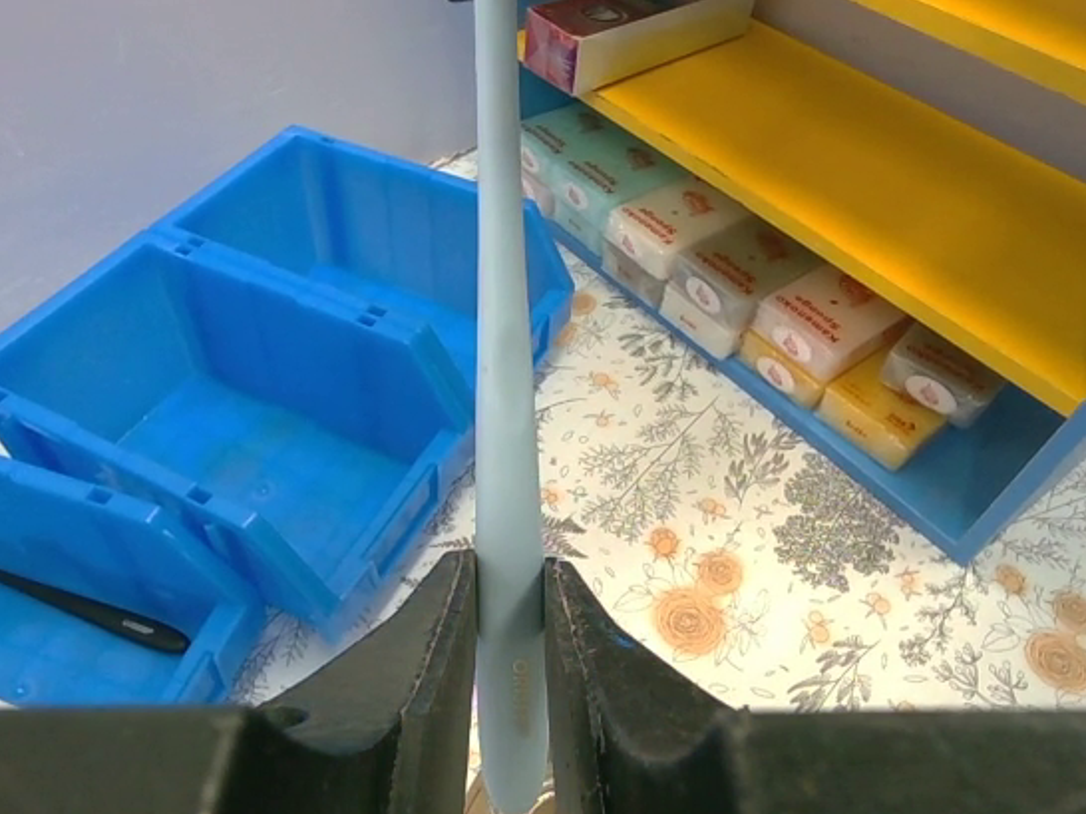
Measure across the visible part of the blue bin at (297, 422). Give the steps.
Real size ≈ 24.8 cm
Edges: (59, 296), (432, 512)
Size in the image = √((432 − 59)² + (512 − 296)²) = 431 px
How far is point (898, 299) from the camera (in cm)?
44.3
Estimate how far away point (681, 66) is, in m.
0.590
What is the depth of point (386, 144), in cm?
73.6
